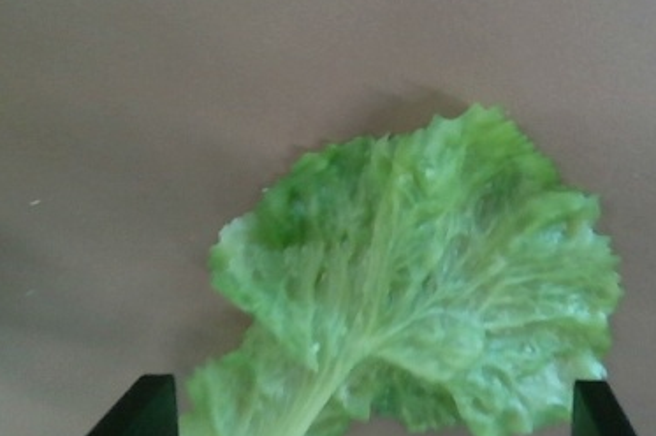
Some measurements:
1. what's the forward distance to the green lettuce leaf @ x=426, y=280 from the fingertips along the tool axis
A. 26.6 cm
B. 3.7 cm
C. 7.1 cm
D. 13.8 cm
B
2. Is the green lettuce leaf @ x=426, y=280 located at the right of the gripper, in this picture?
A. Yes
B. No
A
